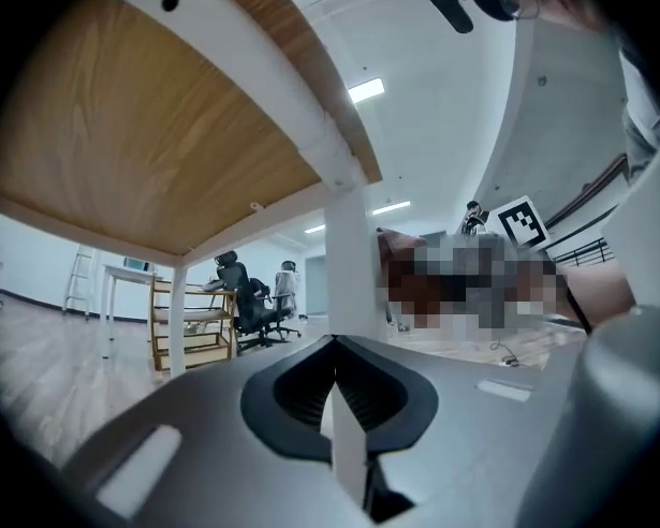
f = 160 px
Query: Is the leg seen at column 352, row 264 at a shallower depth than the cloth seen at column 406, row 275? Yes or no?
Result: Yes
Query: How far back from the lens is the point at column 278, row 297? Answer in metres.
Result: 1.624m
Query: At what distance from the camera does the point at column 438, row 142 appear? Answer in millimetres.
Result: 2624mm
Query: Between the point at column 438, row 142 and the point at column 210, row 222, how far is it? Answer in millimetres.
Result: 4372mm
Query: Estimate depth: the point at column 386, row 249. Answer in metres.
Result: 0.209m
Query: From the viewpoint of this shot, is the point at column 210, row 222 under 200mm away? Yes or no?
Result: No
